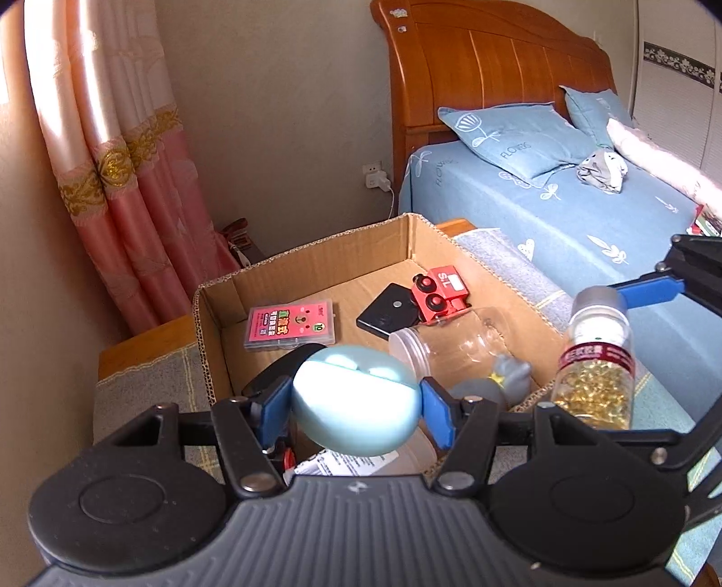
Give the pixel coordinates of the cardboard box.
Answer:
(315, 267)

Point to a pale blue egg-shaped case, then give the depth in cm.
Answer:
[356,401], 12.8 cm

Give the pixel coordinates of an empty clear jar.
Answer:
(446, 345)

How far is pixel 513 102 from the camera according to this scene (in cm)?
110.6

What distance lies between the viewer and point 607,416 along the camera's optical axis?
0.102m

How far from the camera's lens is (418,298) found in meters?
0.310

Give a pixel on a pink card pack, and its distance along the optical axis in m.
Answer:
[291, 325], 0.320 m

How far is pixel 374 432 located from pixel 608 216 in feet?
3.059

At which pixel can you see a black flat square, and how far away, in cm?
[387, 313], 32.6 cm

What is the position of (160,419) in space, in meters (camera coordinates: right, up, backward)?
(-0.056, -0.034, -0.080)

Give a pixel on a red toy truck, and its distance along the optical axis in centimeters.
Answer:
(440, 294), 30.9 centimeters

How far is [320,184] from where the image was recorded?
1211mm

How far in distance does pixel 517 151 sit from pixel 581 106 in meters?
0.789

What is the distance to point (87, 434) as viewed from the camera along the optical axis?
0.879ft

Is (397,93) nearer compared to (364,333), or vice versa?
(364,333)

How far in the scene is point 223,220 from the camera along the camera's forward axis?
111.1cm

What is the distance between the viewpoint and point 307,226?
1.294m

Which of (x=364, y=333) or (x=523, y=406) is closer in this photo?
(x=523, y=406)

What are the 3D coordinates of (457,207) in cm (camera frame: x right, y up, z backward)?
(30.1, 28.3, -94.2)

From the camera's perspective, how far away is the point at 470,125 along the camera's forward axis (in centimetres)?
96.8

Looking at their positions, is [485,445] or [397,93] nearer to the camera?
[485,445]

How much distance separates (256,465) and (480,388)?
19.0cm

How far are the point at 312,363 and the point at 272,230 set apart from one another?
1174 mm
